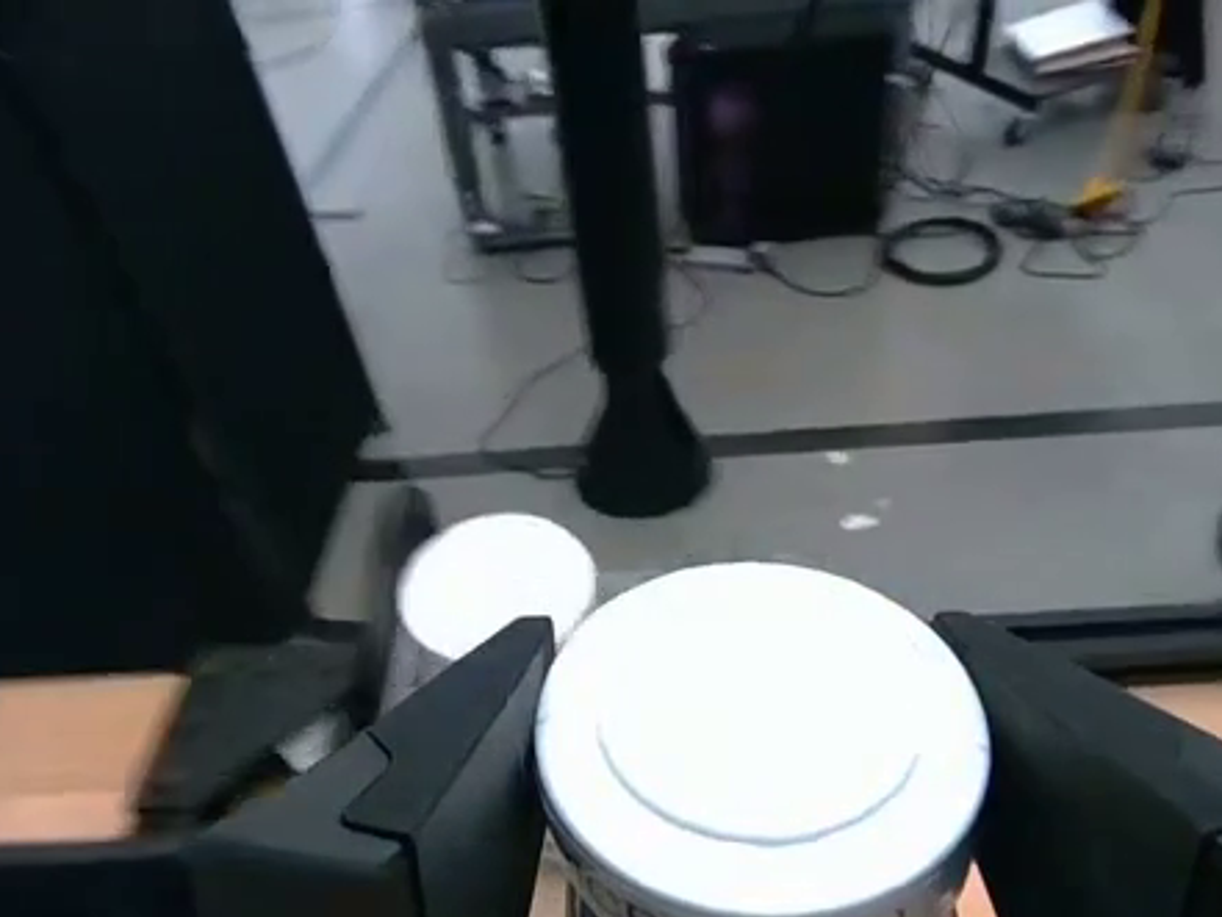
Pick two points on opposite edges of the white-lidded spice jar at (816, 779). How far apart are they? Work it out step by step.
Physical size ≈ 4.1 cm
Opposite edges: (541, 779), (987, 779)
Size in pixels = 987 - 541 = 446 px
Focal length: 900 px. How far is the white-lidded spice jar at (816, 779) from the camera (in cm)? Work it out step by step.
Depth = focal length × physical size / size in pixels = 900 × 4.1 / 446 = 8.3 cm
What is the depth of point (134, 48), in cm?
108.2
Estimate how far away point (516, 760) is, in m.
0.084
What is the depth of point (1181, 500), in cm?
151.4
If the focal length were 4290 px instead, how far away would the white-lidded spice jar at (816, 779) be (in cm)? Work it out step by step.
Depth = focal length × physical size / size in pixels = 4290 × 4.1 / 446 = 39.4 cm
